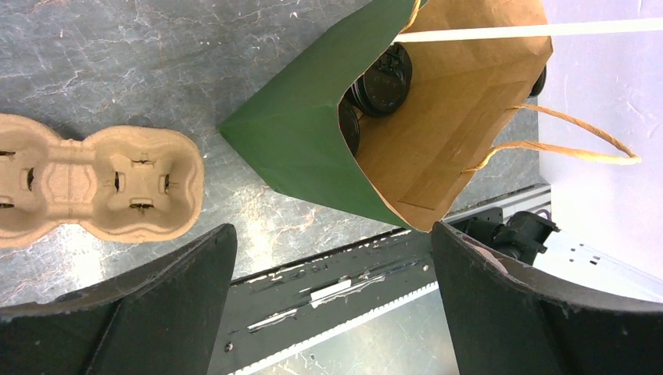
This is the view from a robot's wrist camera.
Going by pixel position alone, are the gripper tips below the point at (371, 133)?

yes

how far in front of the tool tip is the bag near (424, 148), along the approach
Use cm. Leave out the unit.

14.7

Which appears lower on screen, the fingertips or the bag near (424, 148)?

the fingertips

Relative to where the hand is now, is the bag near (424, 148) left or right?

right

